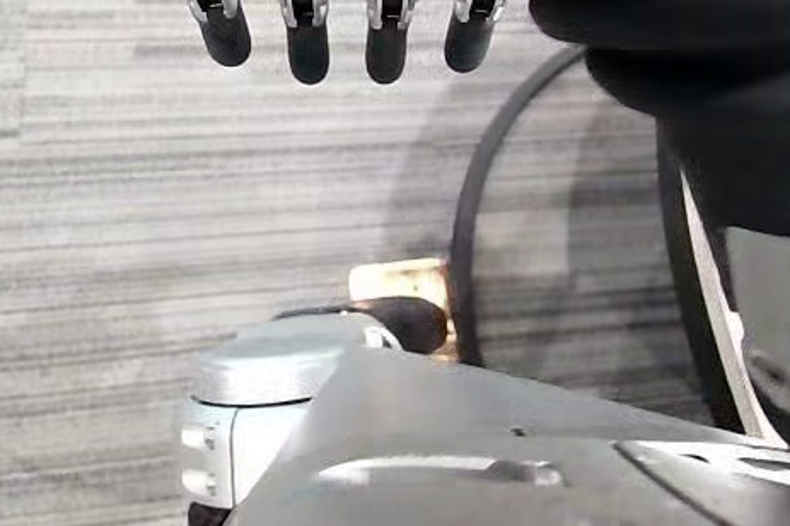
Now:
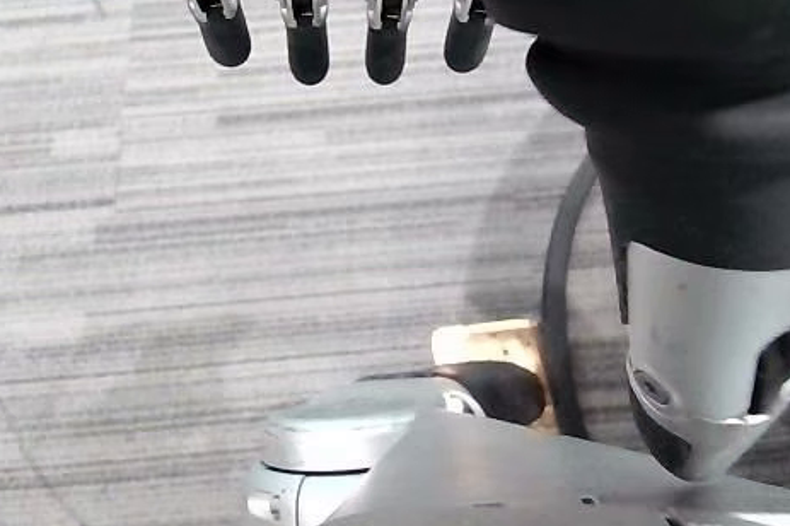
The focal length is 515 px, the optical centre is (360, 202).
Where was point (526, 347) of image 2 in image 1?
[435, 283]
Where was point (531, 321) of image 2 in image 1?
[441, 260]
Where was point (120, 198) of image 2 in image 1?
[25, 130]
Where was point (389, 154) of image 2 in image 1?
[315, 97]
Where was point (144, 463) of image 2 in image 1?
[60, 397]
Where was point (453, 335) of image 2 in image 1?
[369, 273]
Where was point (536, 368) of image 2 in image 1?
[442, 302]
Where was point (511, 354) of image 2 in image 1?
[420, 290]
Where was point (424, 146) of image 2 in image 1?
[350, 90]
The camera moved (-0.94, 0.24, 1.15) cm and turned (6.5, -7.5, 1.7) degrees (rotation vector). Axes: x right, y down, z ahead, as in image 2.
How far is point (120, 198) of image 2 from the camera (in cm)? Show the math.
In image 1: (25, 130)
Lens distortion: small
Corrected for the turn = (25, 130) rotated by (-6.5, 7.5, -1.7) degrees = (115, 200)
Parallax in x = 115 - 120 = -5 px, too small to triangulate
Depth by eye: about 59.6 cm
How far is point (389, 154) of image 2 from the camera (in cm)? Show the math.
In image 1: (315, 97)
Lens distortion: small
Corrected for the turn = (315, 97) rotated by (-6.5, 7.5, -1.7) degrees = (381, 157)
Parallax in x = 381 - 389 = -8 px, too small to triangulate
Depth by eye: about 59.5 cm
